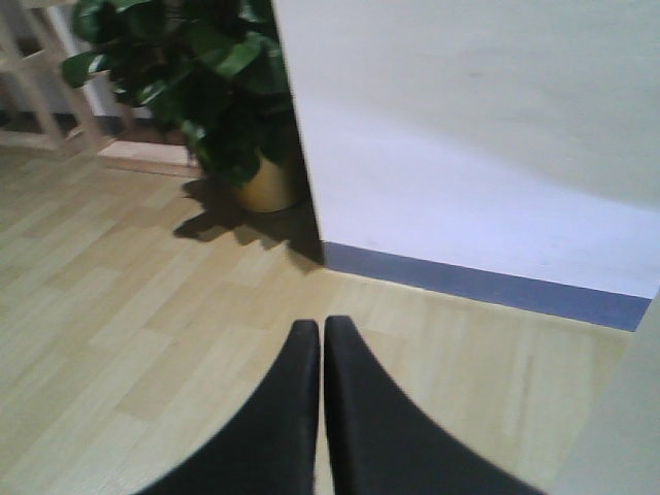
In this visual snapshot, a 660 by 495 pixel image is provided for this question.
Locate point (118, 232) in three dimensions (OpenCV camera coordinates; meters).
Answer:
(-0.760, 0.020, 1.959)

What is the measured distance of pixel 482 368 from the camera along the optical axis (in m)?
1.161

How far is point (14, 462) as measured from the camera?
1192mm

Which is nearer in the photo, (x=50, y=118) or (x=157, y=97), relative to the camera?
(x=157, y=97)

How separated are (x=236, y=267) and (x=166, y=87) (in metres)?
0.594

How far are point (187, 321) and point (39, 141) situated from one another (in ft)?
5.650

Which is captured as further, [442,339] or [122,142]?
[122,142]

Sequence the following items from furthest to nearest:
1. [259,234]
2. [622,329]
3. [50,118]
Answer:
[50,118] > [259,234] > [622,329]

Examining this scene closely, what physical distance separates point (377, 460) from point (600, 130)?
1059mm

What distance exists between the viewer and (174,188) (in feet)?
7.190

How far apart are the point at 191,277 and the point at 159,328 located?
22.0 cm

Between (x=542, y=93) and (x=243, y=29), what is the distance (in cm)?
77.0

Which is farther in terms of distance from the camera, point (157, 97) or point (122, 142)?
point (122, 142)

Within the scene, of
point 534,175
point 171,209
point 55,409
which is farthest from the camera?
point 171,209

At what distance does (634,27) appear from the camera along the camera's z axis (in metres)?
0.846

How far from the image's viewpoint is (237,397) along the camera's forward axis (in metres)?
1.248

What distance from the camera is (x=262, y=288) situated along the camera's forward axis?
156.8 centimetres

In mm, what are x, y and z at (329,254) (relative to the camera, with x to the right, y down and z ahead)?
(35, 83, 1562)

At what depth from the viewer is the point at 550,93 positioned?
0.963 metres

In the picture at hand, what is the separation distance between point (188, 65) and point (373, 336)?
906 millimetres

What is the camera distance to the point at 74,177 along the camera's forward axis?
241.8cm

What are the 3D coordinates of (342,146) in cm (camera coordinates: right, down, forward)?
(6.3, -20.3, 129.2)

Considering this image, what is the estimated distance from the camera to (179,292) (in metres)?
1.611
